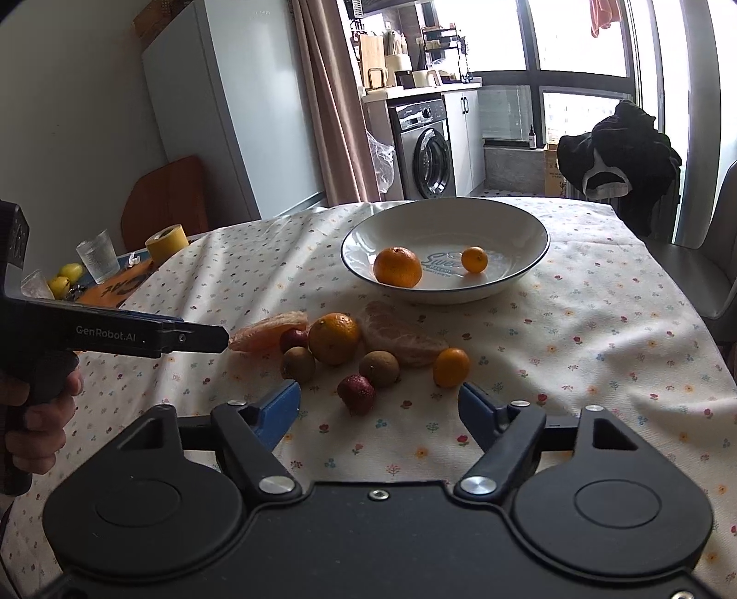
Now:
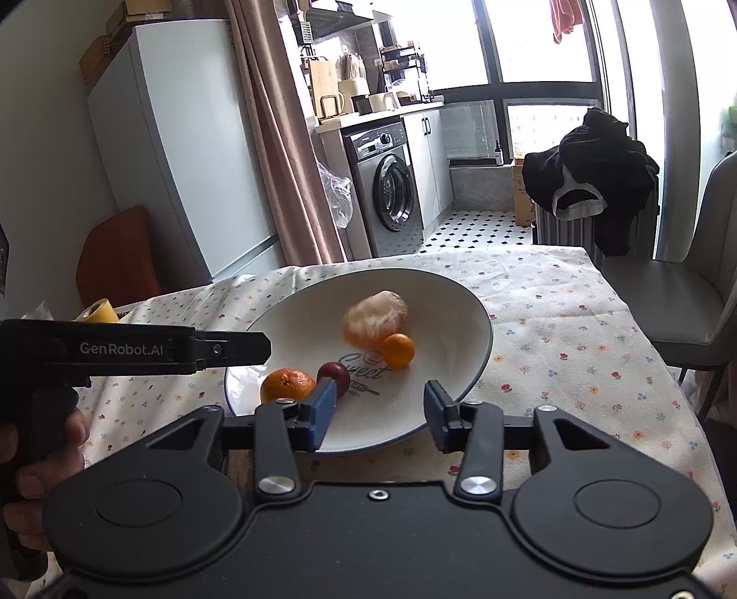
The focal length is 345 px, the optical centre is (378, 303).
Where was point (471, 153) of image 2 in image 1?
[505, 135]
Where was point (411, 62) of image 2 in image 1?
[452, 43]
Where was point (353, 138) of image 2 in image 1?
[397, 110]
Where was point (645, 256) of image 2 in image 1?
[665, 240]
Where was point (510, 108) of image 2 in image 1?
[545, 95]
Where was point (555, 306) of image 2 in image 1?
[589, 236]
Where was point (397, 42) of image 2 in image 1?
[439, 23]
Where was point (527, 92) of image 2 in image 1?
[562, 81]
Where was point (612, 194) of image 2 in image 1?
[638, 179]
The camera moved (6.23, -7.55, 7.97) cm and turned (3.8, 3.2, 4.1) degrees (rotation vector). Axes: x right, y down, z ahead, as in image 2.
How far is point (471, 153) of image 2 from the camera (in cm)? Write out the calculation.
In image 1: (505, 135)
Lens distortion: too large to triangulate
Depth ≈ 250.4 cm
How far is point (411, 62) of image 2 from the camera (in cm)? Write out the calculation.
In image 1: (452, 43)
Lens distortion: too large to triangulate
Depth ≈ 214.2 cm
